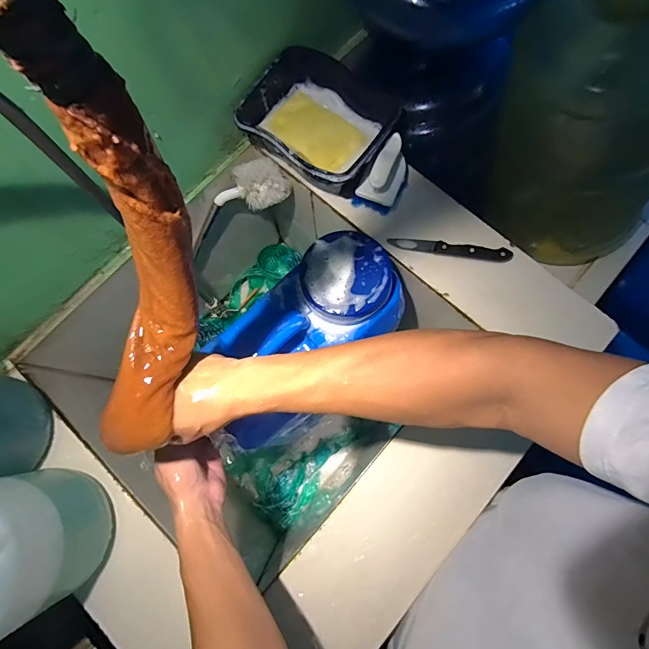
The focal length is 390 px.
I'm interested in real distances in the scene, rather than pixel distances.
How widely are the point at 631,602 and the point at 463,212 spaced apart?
505 mm

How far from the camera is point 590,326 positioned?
54.5cm

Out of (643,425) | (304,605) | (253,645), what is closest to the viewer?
(643,425)

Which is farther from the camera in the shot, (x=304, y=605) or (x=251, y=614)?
(x=304, y=605)

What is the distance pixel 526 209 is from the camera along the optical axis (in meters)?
0.686

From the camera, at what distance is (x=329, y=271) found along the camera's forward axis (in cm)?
50.6

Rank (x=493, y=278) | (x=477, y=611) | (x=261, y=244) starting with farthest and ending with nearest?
(x=261, y=244) > (x=493, y=278) > (x=477, y=611)

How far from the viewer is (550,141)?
1.832 ft

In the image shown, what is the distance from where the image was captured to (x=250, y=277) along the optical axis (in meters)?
0.937

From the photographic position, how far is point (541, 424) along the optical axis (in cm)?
25.8

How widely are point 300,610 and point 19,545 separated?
1.020 ft

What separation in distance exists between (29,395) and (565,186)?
0.819 meters

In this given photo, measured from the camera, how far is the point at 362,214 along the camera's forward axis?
0.598 meters

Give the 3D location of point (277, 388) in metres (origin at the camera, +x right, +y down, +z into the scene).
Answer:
(-0.039, 0.053, 0.319)

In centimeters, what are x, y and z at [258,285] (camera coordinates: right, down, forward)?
(-16.1, -9.4, 94.5)

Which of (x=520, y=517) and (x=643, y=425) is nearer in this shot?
(x=643, y=425)

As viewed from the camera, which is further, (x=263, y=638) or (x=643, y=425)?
(x=263, y=638)

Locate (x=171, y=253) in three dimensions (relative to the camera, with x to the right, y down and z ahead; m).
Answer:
(-0.098, -0.046, 0.248)

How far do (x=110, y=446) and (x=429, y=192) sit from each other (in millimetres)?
543

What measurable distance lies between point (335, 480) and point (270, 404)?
0.565m

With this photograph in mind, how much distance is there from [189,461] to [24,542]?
0.153m

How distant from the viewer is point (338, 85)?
59.4cm

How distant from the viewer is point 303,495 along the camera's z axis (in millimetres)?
832
